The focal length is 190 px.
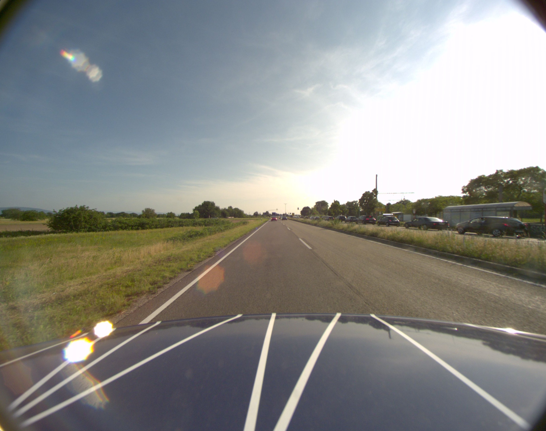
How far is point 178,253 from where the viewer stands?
955cm

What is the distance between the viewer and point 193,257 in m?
8.30

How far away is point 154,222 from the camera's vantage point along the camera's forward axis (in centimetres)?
3381

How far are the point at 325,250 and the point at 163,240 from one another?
16220 mm

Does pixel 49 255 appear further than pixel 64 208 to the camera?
No

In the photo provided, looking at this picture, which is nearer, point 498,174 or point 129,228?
point 129,228

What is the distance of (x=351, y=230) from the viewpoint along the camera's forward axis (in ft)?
48.9

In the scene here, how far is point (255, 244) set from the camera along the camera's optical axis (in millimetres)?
11410

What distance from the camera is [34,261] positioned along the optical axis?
1068 centimetres

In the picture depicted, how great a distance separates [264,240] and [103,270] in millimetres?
8216

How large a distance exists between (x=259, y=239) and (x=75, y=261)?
10.3m

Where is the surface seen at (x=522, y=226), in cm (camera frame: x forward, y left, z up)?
(1315, -1706, -63)

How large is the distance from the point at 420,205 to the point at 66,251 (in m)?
74.0

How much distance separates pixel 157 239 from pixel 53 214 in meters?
20.4

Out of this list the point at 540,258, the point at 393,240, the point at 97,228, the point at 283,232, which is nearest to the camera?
the point at 540,258

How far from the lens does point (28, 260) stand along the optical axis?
10558mm

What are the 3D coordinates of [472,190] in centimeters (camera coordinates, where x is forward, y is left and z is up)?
(3434, -3553, 486)

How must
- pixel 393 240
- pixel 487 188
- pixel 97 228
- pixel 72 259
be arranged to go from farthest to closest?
pixel 487 188 > pixel 97 228 > pixel 72 259 > pixel 393 240

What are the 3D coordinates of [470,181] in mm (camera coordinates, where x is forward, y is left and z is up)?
(35588, -36403, 6707)

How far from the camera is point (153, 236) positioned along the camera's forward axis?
70.2 ft

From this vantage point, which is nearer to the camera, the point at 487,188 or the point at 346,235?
the point at 346,235

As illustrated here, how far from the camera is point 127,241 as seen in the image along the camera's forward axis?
17217mm

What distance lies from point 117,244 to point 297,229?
17340mm
